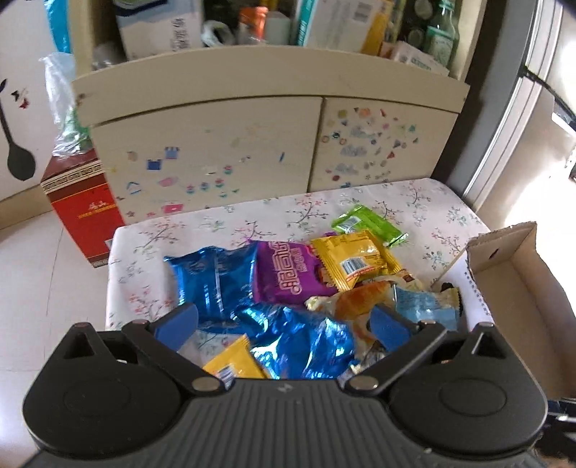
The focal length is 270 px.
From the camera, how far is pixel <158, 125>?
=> 24.2 centimeters
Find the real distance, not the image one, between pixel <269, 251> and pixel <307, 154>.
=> 14.7 centimeters
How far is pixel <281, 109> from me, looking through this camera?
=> 27.7 centimeters
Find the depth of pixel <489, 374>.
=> 5.1 centimeters
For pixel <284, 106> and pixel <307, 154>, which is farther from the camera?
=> Pixel <307, 154>
